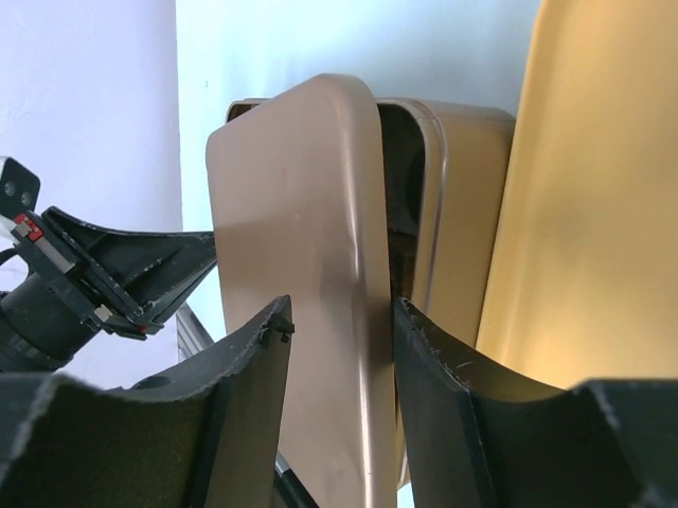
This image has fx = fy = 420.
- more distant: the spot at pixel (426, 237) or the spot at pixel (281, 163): The spot at pixel (281, 163).
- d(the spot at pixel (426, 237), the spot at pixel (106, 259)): 9.1 inches.
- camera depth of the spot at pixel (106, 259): 10.9 inches.
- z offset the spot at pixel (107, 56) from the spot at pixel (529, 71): 13.8 inches.
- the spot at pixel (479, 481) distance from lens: 2.4 inches.
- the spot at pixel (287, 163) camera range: 6.3 inches.
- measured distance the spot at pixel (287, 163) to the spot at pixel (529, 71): 3.9 inches.
